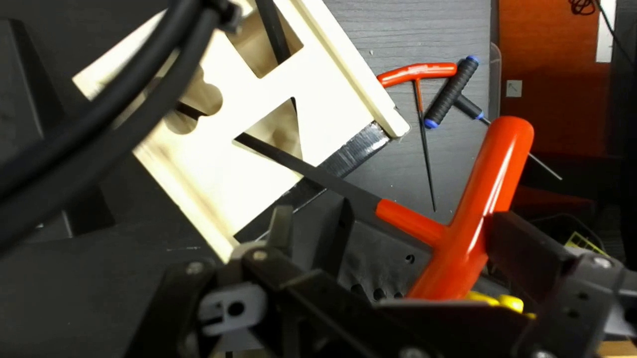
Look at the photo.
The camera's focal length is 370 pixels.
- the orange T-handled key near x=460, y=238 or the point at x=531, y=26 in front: orange T-handled key near x=460, y=238
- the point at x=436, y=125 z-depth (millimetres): 351
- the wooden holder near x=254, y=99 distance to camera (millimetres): 217
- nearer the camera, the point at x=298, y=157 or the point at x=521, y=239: point at x=521, y=239
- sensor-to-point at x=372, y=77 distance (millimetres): 215
